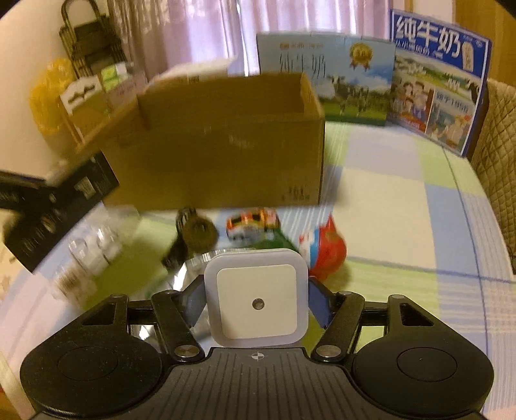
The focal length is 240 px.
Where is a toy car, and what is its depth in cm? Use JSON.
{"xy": [244, 226], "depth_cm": 28.2}
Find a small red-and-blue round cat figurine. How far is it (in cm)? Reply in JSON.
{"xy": [323, 250], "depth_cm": 19.9}
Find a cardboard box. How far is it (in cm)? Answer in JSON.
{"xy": [233, 142], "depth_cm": 24.6}
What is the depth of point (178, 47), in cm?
122.0
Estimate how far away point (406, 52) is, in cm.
33.2
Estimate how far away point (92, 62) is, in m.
1.113
